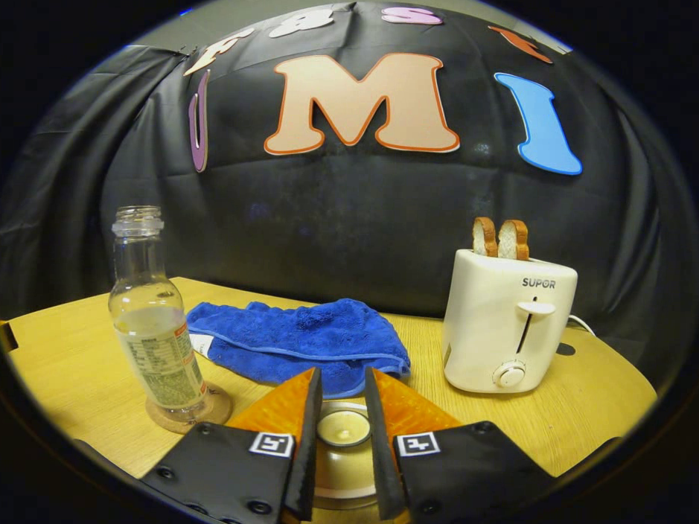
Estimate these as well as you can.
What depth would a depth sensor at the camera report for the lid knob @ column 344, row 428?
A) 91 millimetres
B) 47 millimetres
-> A)
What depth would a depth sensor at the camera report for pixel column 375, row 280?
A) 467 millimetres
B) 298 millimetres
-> A)
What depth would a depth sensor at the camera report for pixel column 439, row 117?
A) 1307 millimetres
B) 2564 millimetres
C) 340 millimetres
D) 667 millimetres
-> C)
